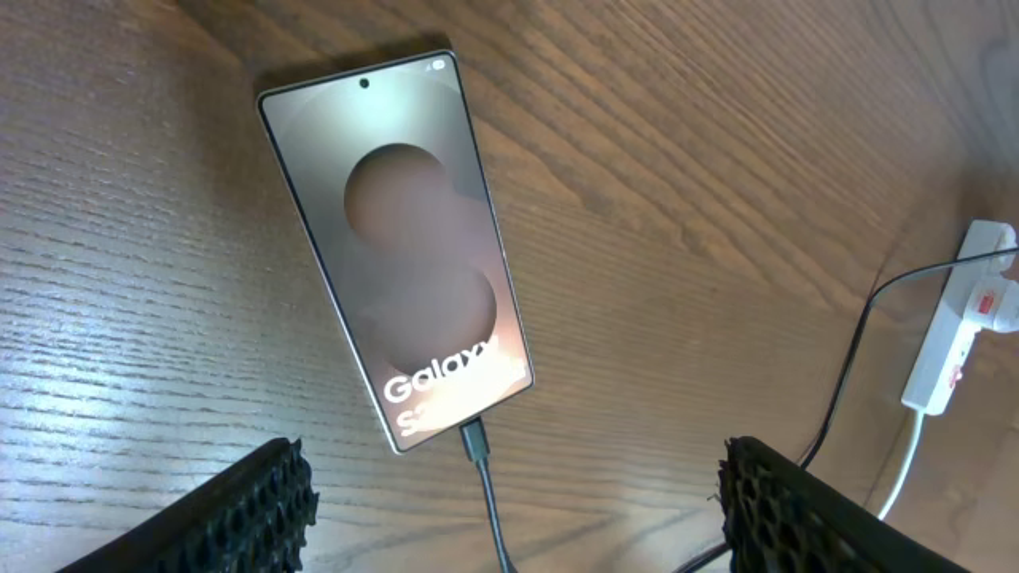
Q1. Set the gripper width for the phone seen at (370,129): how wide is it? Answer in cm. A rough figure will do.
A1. 8 centimetres.

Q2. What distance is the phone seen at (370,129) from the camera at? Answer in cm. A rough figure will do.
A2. 19 centimetres.

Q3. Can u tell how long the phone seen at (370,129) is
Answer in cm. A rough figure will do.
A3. 16 centimetres.

